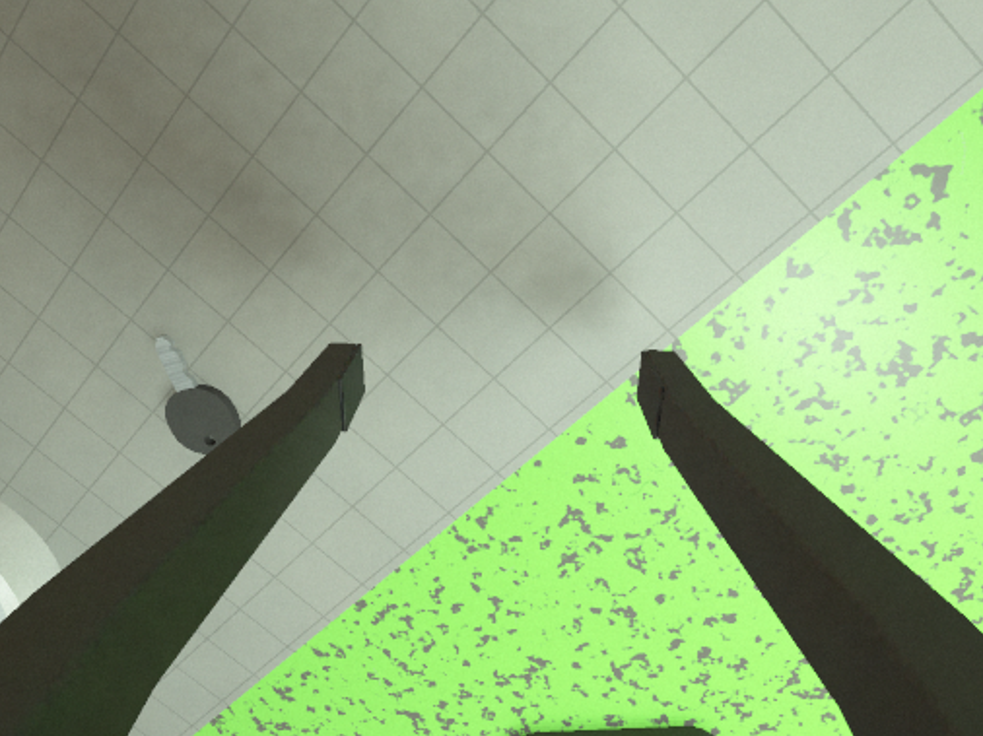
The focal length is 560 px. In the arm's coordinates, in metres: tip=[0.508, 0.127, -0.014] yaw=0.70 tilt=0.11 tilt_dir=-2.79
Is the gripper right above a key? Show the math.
Key: at (195, 404)
Going straight down, the gripper lands at: (514, 321)
Gap right in the image ~ -0.103 m
Gap up in the image ~ -0.035 m
Image right, in the arm's axes = (cos(yaw), sin(yaw)) = (cos(0.70), sin(0.70)) = (0.765, 0.644)
Image up, in the arm's axes = (-sin(yaw), cos(yaw)) = (-0.644, 0.765)
Move = gap right * image right + gap up * image up = -0.103 * (0.765, 0.644) + (-0.035) * (-0.644, 0.765) = (-0.056, -0.093) m
Target = tip + move = (0.508, 0.127) + (-0.056, -0.093) = (0.452, 0.034) m
Length of the move = sqrt((-0.056)**2 + (-0.093)**2) = 0.109 m
Lined up (within 0.02 m)? 0.109 >= 0.02, so no
